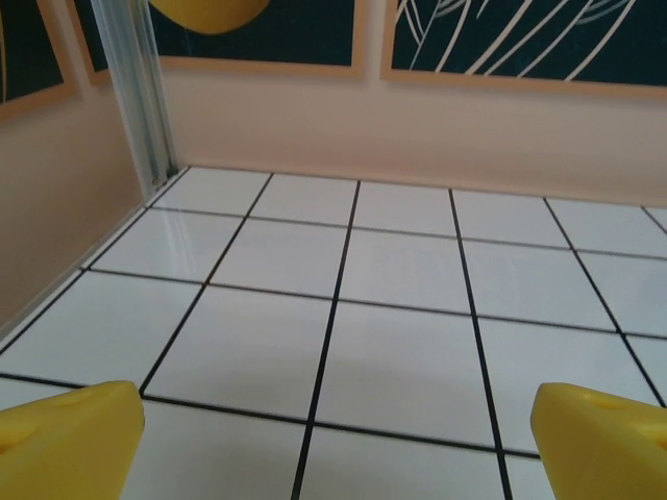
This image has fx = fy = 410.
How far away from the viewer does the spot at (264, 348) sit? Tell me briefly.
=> In camera coordinates, the spot at (264, 348) has a depth of 10.4 in.
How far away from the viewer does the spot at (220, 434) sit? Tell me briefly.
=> In camera coordinates, the spot at (220, 434) has a depth of 8.5 in.
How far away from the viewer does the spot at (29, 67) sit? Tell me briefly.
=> In camera coordinates, the spot at (29, 67) has a depth of 13.3 in.
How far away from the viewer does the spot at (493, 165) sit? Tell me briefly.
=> In camera coordinates, the spot at (493, 165) has a depth of 18.4 in.
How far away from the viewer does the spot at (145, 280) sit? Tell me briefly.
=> In camera coordinates, the spot at (145, 280) has a depth of 12.4 in.
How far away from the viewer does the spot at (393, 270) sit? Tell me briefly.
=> In camera coordinates, the spot at (393, 270) has a depth of 13.1 in.
